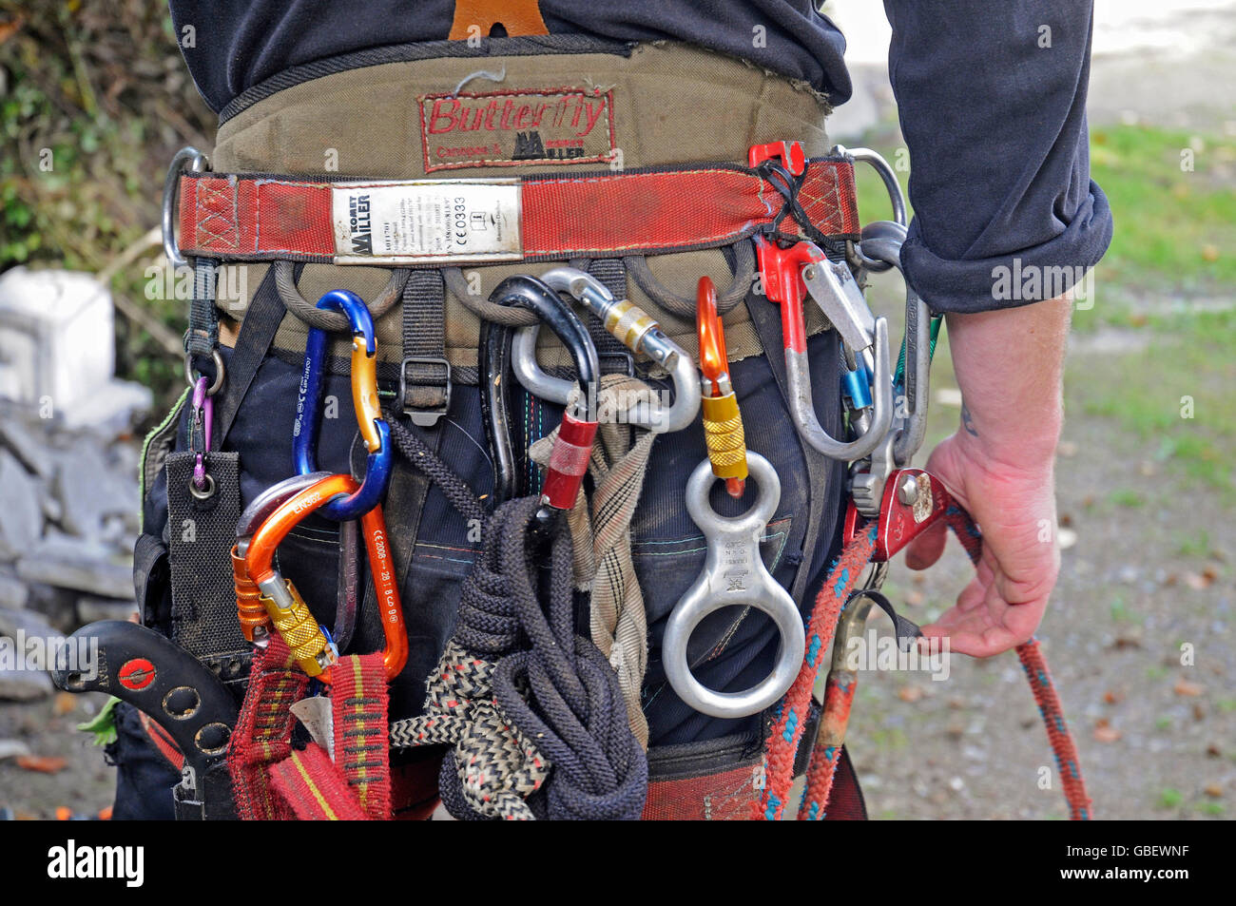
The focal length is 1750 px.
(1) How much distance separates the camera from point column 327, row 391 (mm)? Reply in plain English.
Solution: Looks like 853mm.
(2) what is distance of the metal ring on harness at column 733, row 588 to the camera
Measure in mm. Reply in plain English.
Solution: I'd say 845mm.
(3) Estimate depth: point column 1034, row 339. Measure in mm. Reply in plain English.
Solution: The depth is 867mm.
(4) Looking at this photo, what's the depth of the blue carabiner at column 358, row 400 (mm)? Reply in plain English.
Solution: About 826mm from the camera.
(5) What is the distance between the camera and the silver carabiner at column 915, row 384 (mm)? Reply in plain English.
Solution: It's roughly 925mm from the lens.
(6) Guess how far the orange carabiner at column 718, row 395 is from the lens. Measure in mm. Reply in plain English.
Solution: Estimated at 821mm.
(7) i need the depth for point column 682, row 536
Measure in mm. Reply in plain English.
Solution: 855mm from the camera.
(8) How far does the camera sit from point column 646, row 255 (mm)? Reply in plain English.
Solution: The camera is 844mm from point column 646, row 255.
